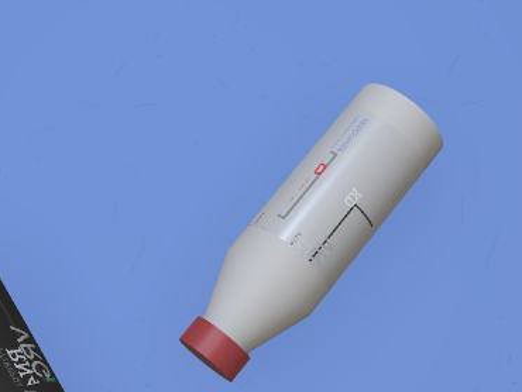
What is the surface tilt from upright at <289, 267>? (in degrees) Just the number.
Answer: 72
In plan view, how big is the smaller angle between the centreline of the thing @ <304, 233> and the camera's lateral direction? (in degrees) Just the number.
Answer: 51
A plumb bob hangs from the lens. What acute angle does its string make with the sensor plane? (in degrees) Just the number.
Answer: 70
